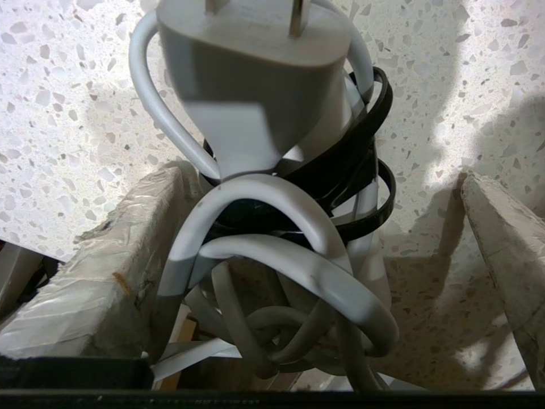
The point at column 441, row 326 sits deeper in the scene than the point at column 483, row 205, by 5.7cm.
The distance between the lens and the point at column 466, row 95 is 12.2cm.
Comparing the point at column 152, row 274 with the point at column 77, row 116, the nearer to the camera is the point at column 152, row 274.
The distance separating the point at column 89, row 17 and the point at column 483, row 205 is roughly 13.4cm.
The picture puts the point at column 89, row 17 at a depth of 11.7cm.
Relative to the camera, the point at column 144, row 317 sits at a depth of 8.2cm.
